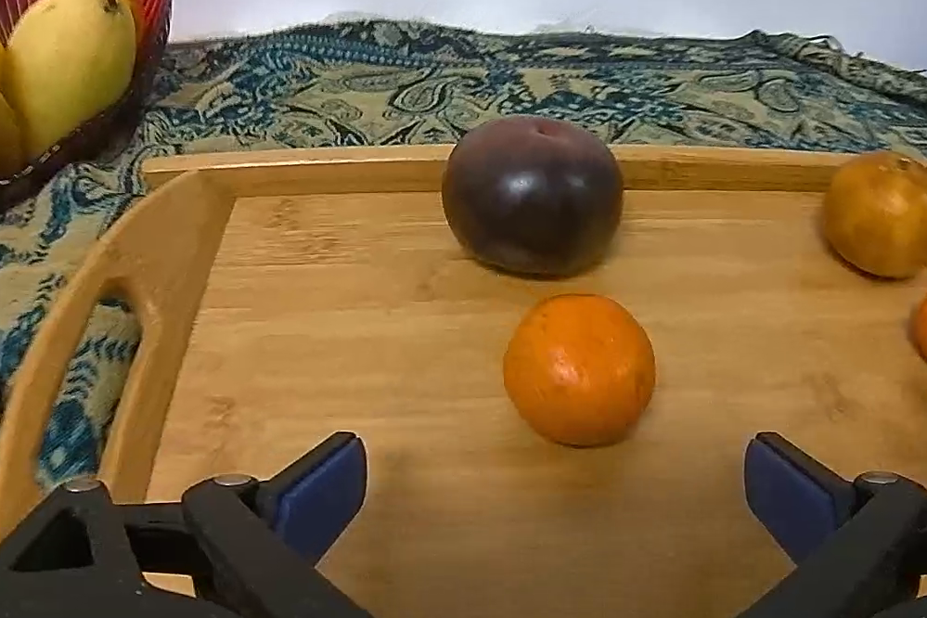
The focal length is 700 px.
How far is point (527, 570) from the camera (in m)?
0.167
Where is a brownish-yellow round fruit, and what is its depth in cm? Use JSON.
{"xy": [884, 215], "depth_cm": 24.4}
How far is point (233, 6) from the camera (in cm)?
50.4
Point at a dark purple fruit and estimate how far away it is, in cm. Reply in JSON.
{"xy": [532, 197], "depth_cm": 22.8}
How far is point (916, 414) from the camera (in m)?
0.215
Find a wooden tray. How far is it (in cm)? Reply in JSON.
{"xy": [397, 580], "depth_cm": 16.1}
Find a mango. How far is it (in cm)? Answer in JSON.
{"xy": [70, 57], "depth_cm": 27.0}
